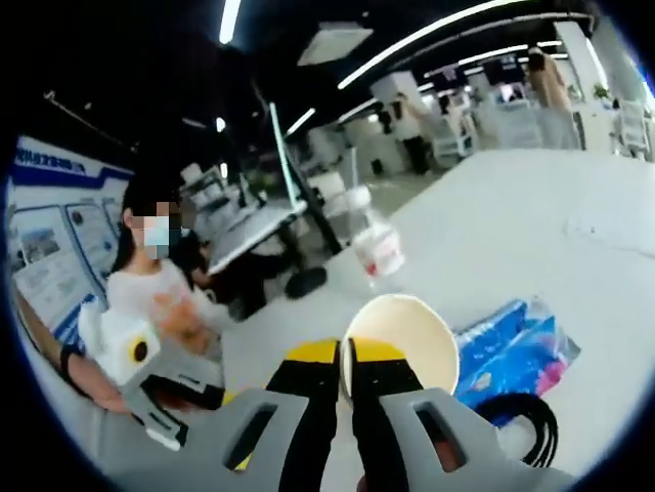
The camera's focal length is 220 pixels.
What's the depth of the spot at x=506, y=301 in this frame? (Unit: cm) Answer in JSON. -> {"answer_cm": 20.3}
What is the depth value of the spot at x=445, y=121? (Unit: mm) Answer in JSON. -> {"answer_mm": 2317}
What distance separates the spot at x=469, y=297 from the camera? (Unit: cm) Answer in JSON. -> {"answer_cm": 24.3}
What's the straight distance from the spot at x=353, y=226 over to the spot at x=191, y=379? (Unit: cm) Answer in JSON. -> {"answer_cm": 26.4}
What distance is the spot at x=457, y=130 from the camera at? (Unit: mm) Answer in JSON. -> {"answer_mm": 2259}
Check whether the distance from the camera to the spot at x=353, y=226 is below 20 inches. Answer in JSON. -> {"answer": true}
